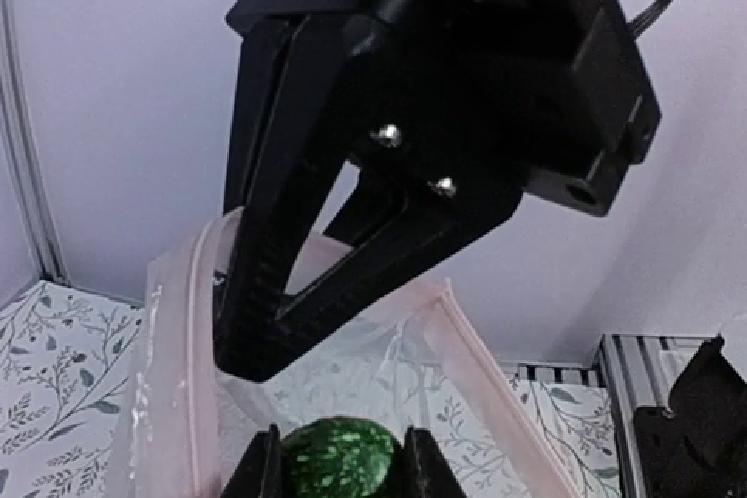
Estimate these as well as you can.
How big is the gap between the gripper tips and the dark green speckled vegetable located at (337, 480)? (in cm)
1.2 cm
